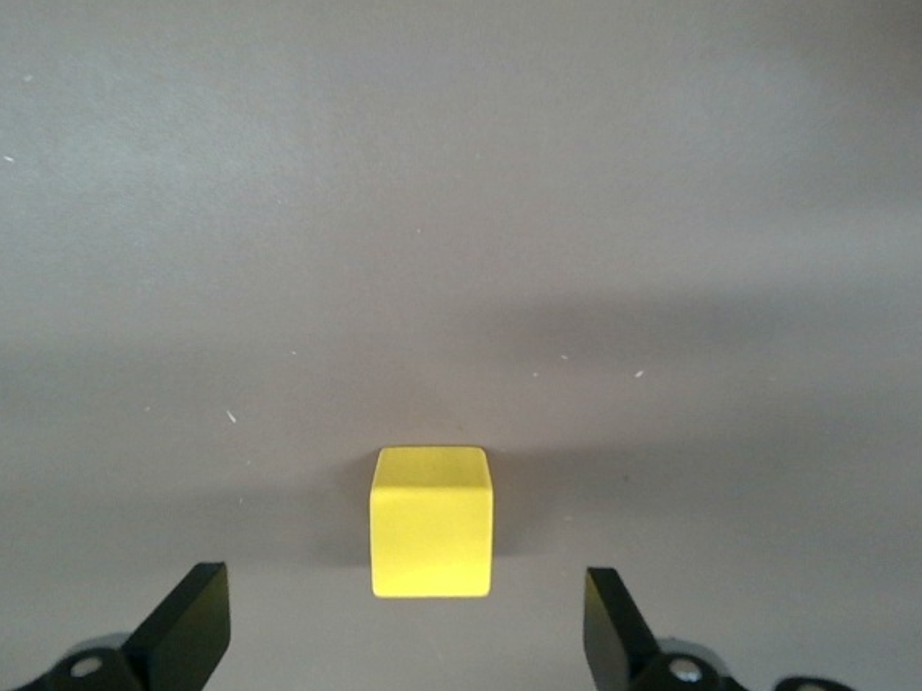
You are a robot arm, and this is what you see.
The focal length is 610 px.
Robot, how far are your fingertips from the block (centimeters)? A rough figure will do. Number only.
Answer:
9
